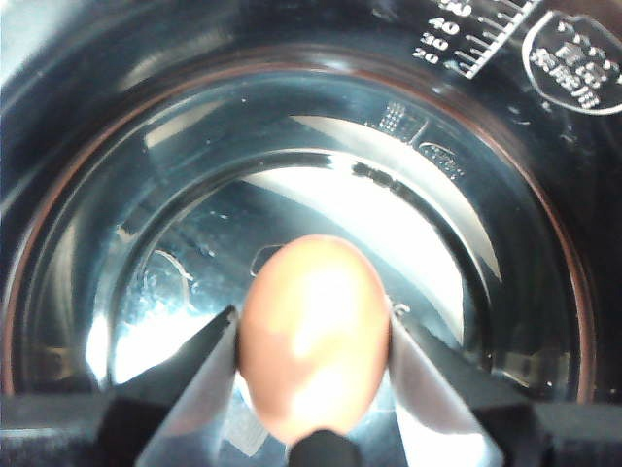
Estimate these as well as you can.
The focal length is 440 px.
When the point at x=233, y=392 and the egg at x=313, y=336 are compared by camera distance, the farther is the point at x=233, y=392.
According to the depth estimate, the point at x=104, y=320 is 0.153 metres from the camera.
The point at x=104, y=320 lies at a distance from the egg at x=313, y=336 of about 0.084 metres.
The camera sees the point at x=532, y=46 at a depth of 0.093 metres.
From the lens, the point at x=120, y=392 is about 0.082 metres away.
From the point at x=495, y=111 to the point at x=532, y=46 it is 0.029 metres.
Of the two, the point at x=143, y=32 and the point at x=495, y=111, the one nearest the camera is the point at x=143, y=32.
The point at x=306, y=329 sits 0.111 metres from the camera.
